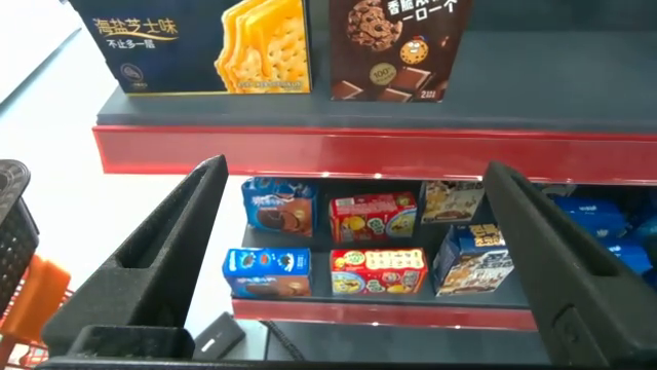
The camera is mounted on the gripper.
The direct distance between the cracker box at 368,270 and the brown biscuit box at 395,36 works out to 38.3 centimetres.
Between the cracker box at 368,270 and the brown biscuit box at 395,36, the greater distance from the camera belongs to the cracker box.
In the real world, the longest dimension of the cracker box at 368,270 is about 14.6 centimetres.
